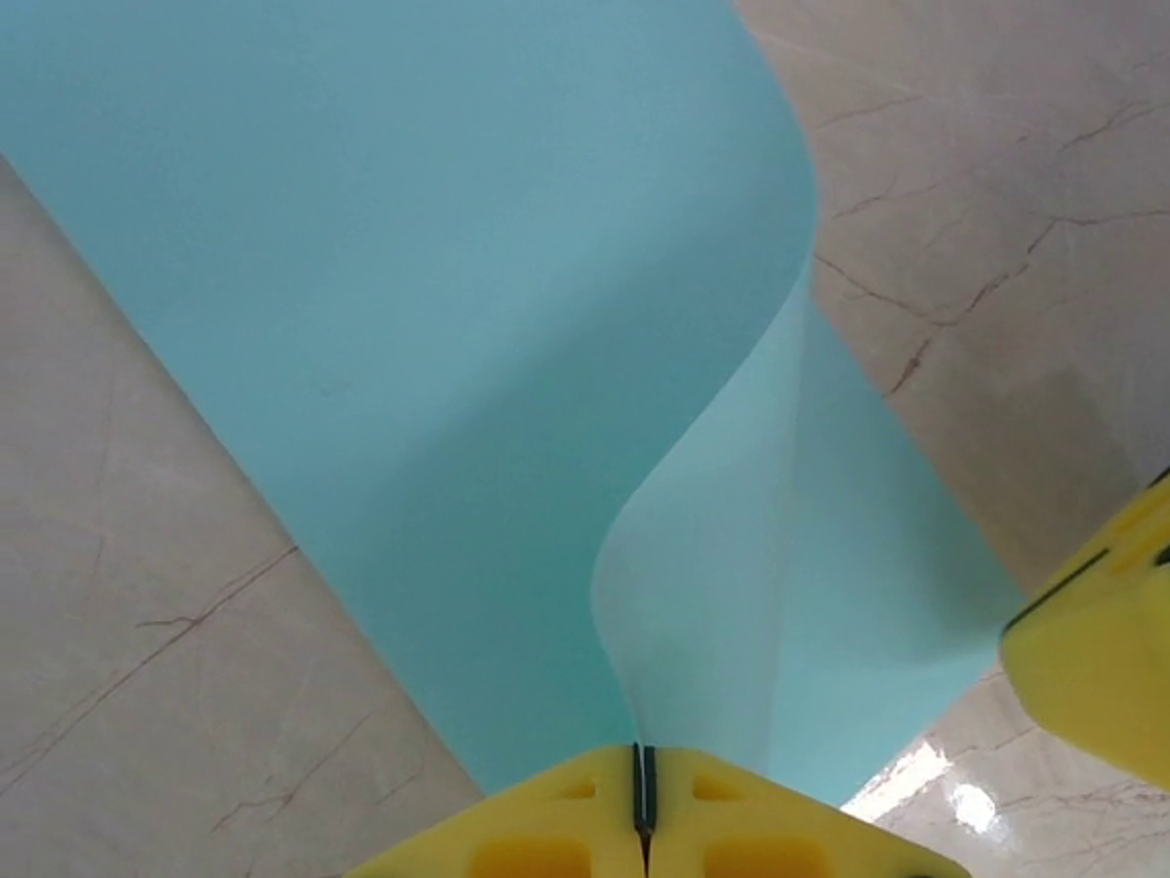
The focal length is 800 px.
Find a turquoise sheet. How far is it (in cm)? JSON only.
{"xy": [463, 259], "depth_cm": 13.1}
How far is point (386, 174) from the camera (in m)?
0.130
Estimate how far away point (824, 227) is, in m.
0.146
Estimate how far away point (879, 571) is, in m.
0.140
